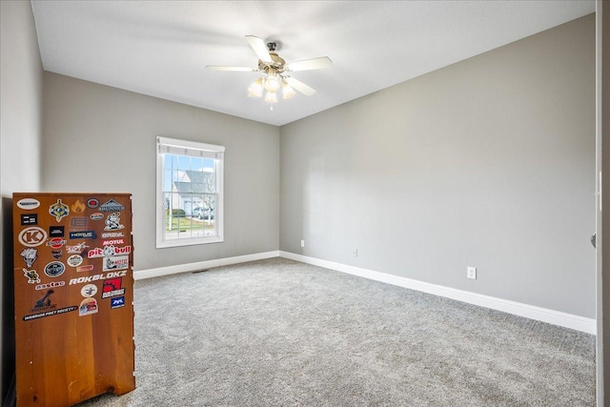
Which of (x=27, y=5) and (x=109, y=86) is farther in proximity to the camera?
(x=109, y=86)

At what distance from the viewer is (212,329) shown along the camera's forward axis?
2527 mm

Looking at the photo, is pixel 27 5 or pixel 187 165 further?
pixel 187 165

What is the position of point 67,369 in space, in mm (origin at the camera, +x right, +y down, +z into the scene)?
(-1288, 898, 1513)

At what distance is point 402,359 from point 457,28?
114 inches

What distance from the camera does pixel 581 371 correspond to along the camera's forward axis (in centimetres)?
189

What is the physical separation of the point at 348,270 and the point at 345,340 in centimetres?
218

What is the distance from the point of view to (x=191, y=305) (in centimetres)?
309

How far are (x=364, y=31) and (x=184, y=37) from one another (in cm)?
175

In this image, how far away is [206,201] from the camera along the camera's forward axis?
487 centimetres

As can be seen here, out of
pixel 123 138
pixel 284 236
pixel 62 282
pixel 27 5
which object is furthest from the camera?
pixel 284 236

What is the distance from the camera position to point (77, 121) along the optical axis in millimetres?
3619

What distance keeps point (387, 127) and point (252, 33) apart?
217 cm

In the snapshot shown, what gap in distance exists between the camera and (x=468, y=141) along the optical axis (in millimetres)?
3164

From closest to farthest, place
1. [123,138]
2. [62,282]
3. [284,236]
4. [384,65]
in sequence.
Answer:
1. [62,282]
2. [384,65]
3. [123,138]
4. [284,236]

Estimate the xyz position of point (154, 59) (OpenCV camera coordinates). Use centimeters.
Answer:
(-170, -163, 316)

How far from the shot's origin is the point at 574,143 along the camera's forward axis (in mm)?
2508

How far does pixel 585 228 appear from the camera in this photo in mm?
2451

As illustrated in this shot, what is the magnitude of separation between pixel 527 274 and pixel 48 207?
12.7ft

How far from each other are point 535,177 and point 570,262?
823mm

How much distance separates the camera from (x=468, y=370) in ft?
6.31

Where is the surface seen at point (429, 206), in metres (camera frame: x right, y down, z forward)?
(1.56, 0.04, 3.51)

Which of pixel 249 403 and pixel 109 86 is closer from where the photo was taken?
pixel 249 403
